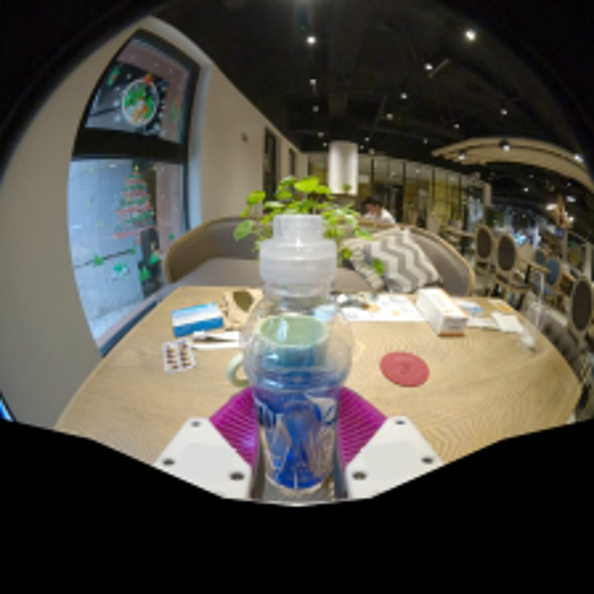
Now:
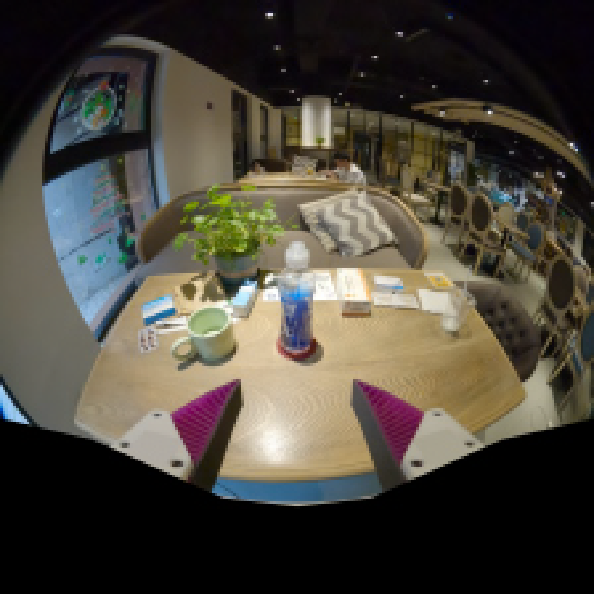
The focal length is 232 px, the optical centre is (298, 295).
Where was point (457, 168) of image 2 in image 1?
[475, 214]
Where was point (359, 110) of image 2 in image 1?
[383, 157]
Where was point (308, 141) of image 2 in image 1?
[335, 188]
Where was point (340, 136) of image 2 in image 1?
[365, 185]
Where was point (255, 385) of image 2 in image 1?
hidden
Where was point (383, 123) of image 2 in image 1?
[406, 171]
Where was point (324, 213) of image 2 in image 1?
[371, 249]
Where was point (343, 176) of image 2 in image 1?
[374, 221]
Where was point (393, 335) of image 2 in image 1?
[492, 353]
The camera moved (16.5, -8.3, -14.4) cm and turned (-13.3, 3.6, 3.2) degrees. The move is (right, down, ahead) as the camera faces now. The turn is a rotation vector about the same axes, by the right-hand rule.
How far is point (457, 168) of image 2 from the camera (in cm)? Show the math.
Same point in image 1: (475, 214)
Lens distortion: too large to triangulate
Depth ~ 487.4 cm
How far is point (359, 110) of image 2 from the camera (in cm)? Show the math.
Same point in image 1: (383, 157)
Lens distortion: too large to triangulate
Depth ~ 445.7 cm
